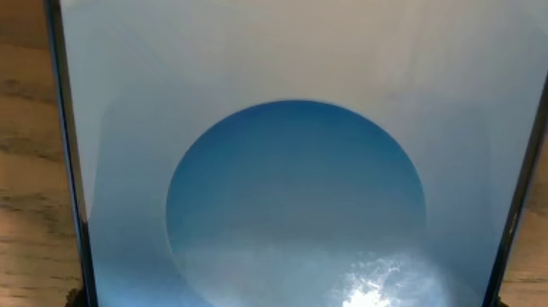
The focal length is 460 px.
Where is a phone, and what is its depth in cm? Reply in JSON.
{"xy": [309, 54], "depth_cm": 6.5}
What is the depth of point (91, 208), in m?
0.075
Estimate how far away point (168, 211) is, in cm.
7.5
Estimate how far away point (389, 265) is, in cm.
8.0
